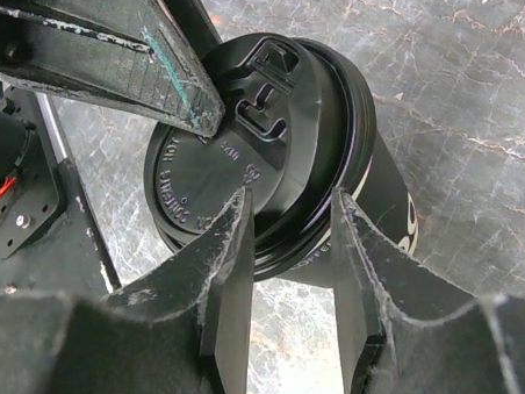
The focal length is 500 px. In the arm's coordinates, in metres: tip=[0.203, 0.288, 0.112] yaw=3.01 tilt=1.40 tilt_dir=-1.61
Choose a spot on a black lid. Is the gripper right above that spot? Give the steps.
Black lid: at (273, 151)
Going straight down, the gripper lands at: (295, 203)
Error right in the picture ≈ -0.009 m
Error up in the picture ≈ 0.020 m
Picture right, in the arm's axes = (cos(yaw), sin(yaw)) = (cos(3.01), sin(3.01)) = (-0.991, 0.131)
Picture up, in the arm's axes = (-sin(yaw), cos(yaw)) = (-0.131, -0.991)
Move = error right * picture right + error up * picture up = -0.009 * (-0.991, 0.131) + 0.020 * (-0.131, -0.991) = (0.006, -0.021) m
Goal = tip + move = (0.203, 0.288) + (0.006, -0.021) = (0.209, 0.267) m
Distance to move = sqrt(0.006^2 + (-0.021)^2) = 0.022 m
Lined up (within 0.02 m)? 0.022 >= 0.02, so no
